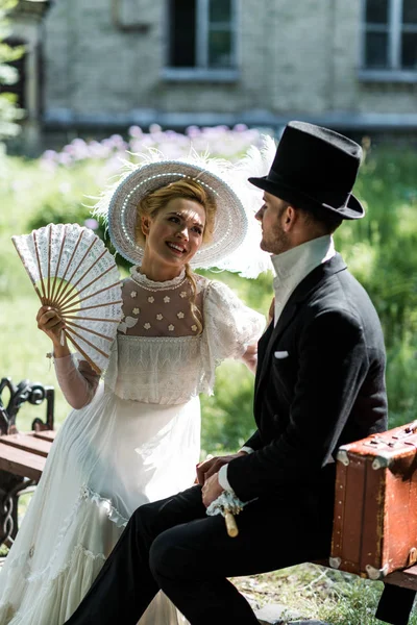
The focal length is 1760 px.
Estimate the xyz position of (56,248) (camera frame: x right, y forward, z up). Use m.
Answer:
(-0.53, 6.12, 0.22)

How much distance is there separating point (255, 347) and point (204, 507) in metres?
1.24

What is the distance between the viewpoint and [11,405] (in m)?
8.55

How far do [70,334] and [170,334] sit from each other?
1.50ft

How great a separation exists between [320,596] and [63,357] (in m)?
1.99

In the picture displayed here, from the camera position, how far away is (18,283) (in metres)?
17.3

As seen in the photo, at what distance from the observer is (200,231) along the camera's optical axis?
6331 mm

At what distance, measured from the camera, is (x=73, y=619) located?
559cm

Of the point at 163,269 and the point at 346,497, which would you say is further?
the point at 163,269

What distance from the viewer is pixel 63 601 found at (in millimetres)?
5979

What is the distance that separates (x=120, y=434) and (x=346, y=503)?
1.61 m

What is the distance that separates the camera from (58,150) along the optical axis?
30845 mm

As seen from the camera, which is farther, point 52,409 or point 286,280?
point 52,409

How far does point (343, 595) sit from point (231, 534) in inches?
95.2

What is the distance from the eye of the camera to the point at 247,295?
47.9ft

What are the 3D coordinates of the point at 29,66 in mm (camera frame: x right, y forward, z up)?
(-3115, 30622, 4295)

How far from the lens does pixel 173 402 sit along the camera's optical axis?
645 centimetres

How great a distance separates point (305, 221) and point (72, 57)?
2638cm

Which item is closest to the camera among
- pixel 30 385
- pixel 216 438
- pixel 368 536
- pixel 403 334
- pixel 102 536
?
pixel 368 536

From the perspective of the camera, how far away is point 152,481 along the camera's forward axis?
6.21m

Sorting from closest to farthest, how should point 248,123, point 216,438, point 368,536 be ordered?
point 368,536
point 216,438
point 248,123

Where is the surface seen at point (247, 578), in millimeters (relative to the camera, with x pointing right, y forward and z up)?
(171, 7683, -1164)

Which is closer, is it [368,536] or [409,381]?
[368,536]
